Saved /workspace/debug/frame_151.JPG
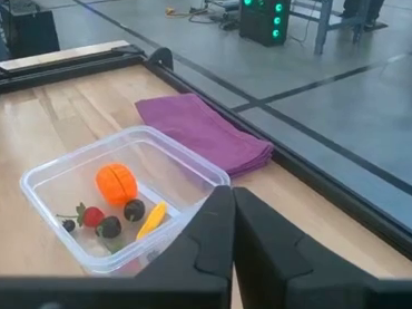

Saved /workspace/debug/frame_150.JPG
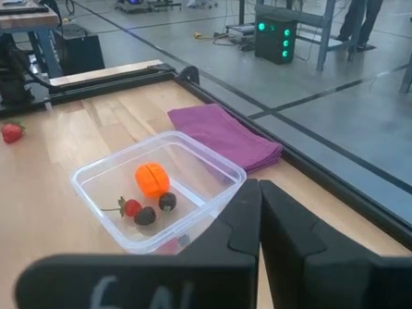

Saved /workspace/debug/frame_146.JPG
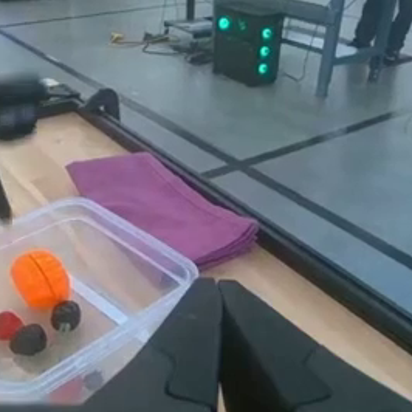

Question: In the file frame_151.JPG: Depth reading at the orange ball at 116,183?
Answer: Somewhere near 41.1cm.

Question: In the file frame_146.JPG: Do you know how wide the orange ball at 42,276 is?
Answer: I'd estimate 4.1cm.

